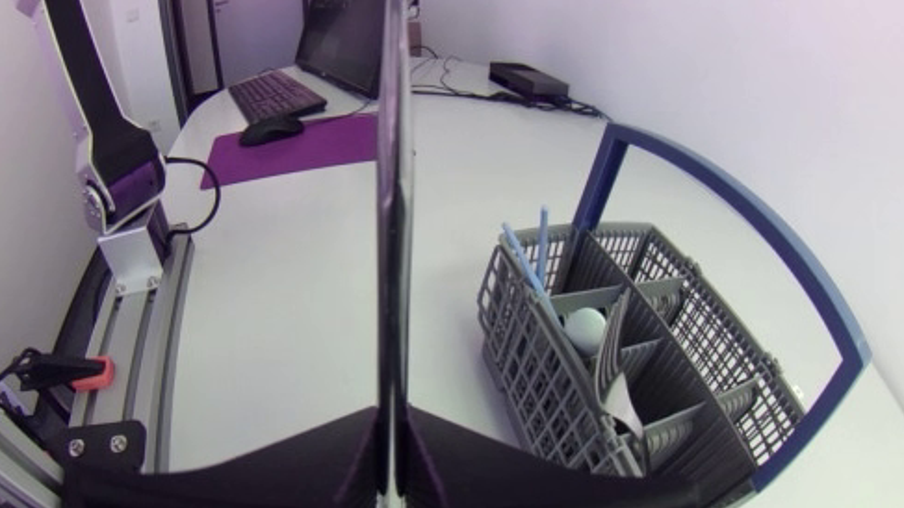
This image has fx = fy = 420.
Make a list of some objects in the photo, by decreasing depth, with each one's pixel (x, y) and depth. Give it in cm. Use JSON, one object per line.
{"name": "black keyboard", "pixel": [270, 95], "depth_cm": 91.8}
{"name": "purple mouse pad", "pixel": [353, 138], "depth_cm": 71.5}
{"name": "black computer mouse", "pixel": [275, 128], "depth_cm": 70.3}
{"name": "white ball", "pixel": [585, 327], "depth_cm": 26.0}

